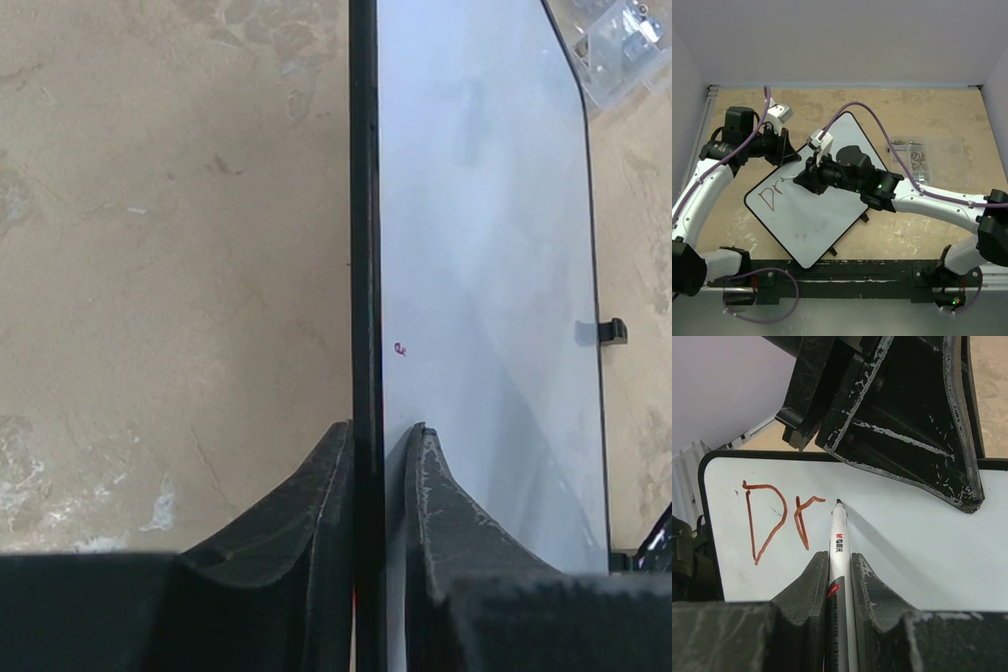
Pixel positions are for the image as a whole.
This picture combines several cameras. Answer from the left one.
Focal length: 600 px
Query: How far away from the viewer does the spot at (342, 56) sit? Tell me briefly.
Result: It's 38.0 cm away.
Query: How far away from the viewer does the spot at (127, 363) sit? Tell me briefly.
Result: It's 32.9 cm away.
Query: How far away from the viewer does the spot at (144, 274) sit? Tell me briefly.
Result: It's 33.7 cm away.
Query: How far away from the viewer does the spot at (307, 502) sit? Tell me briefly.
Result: It's 9.5 cm away.
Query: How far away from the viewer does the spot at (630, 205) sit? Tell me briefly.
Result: It's 42.2 cm away.
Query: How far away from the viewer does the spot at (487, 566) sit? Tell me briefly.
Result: It's 7.1 cm away.
